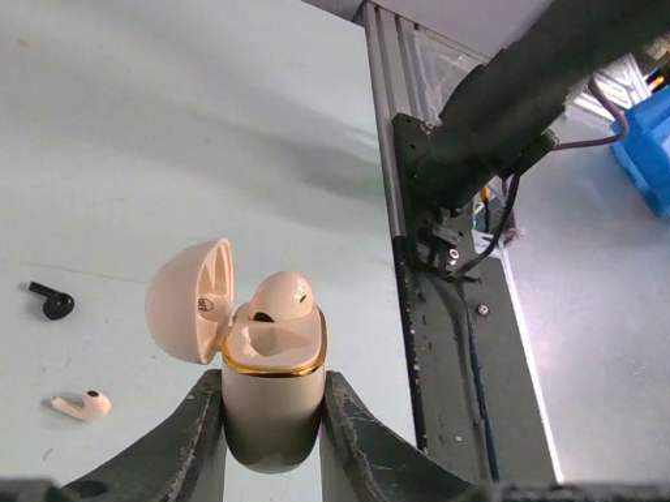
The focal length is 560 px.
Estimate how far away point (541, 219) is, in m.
0.62
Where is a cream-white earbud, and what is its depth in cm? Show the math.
Position in the image: (94, 410)
Edges: (59, 411), (109, 402)
Apparent size = √((109 − 59)² + (411 − 402)²) = 51 px
Physical size ≈ 2.9 cm
Depth = focal length × physical size / apparent size = 560 × 2.9 / 51 = 31.8 cm
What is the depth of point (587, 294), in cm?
58.0
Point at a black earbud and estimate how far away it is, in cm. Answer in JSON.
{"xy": [59, 300], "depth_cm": 33.7}
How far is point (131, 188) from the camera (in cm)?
41.2
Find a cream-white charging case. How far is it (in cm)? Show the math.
Position in the image: (274, 351)
Edges: (186, 247), (316, 436)
Apparent size = √((316 − 186)² + (436 − 247)²) = 229 px
Physical size ≈ 5.0 cm
Depth = focal length × physical size / apparent size = 560 × 5.0 / 229 = 12.2 cm
